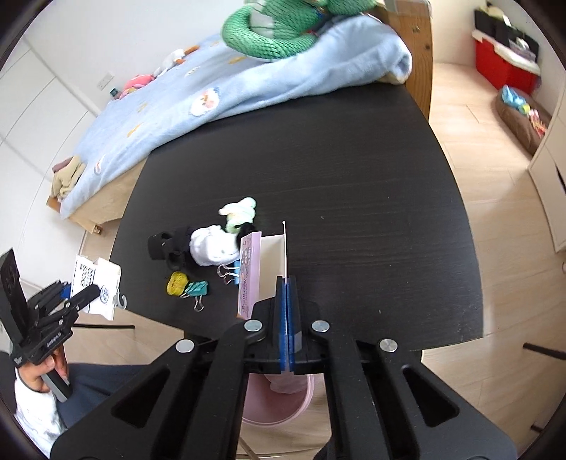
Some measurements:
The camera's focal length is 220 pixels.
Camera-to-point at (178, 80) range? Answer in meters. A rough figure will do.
0.69
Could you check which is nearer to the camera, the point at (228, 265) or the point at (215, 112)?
point at (228, 265)
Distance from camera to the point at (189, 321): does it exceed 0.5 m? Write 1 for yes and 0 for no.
0
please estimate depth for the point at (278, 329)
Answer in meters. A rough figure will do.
0.08
